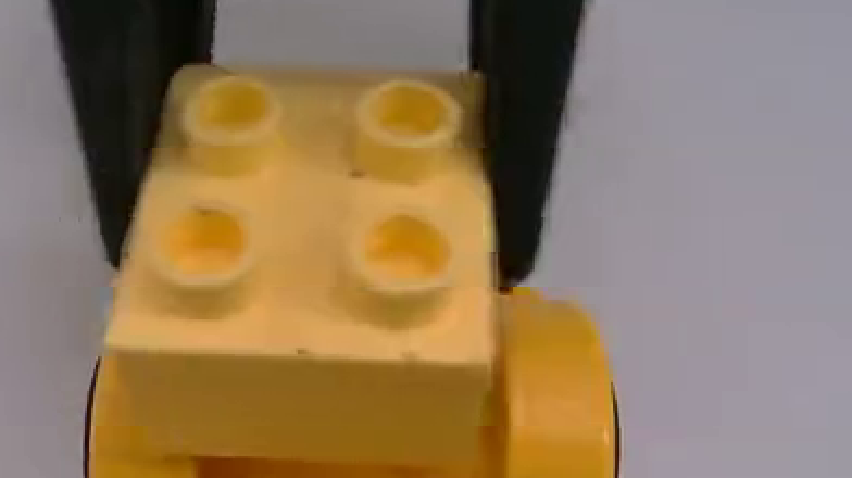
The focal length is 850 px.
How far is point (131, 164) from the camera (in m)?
0.082
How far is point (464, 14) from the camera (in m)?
0.189
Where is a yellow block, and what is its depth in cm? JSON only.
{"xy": [301, 313], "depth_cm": 7.4}
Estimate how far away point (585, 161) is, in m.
0.162
